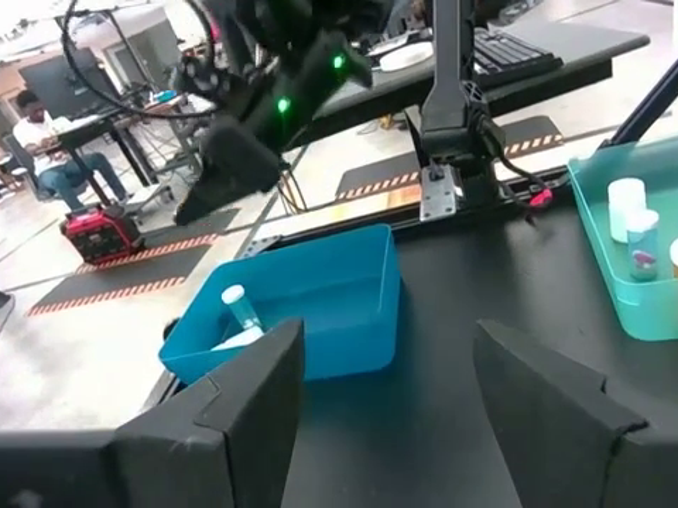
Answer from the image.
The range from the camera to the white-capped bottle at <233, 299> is 55.6 centimetres.
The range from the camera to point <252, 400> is 6.7 centimetres.
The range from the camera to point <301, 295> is 61.6 centimetres.
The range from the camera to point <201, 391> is 6.9 centimetres.
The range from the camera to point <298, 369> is 9.4 centimetres.
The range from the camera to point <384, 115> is 90.2 centimetres.
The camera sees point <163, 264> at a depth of 320.3 centimetres.
